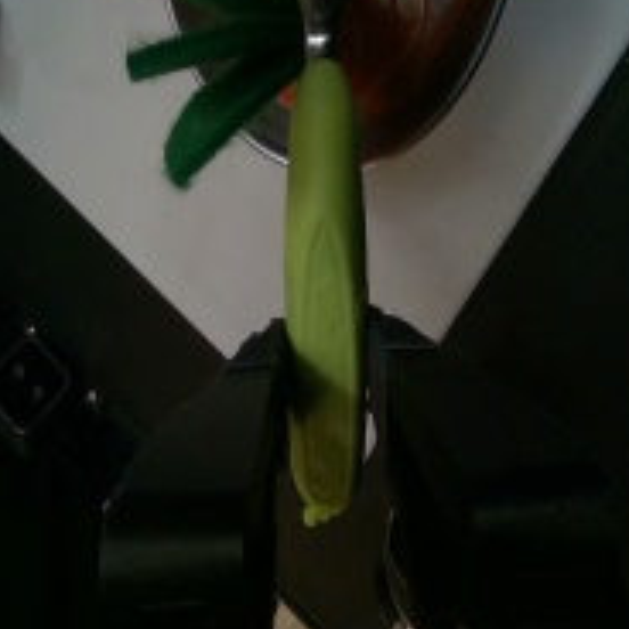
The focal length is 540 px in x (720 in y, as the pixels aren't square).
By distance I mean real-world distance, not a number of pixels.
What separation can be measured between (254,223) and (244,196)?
0.01 meters

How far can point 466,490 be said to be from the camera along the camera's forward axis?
7.5 centimetres

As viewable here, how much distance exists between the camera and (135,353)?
337mm

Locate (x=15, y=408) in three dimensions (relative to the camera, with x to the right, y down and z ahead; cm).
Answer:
(-19.5, 4.6, 34.3)

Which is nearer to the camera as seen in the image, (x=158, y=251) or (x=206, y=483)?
(x=206, y=483)

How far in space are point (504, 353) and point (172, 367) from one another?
19.1cm

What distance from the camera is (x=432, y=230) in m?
0.23

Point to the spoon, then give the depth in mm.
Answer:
(316,254), 115 mm

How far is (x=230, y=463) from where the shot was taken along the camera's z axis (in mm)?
81

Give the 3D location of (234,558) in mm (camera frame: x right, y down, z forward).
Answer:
(-11, 24, 71)

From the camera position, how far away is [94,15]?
0.25 m

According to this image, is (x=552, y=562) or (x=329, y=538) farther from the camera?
(x=329, y=538)

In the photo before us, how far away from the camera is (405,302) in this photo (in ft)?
0.82

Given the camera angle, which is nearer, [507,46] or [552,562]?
[552,562]

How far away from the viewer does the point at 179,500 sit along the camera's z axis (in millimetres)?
73

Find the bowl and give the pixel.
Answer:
(459,15)

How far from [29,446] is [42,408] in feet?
0.06

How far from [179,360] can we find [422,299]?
6.02 inches

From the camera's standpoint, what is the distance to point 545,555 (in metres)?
0.07
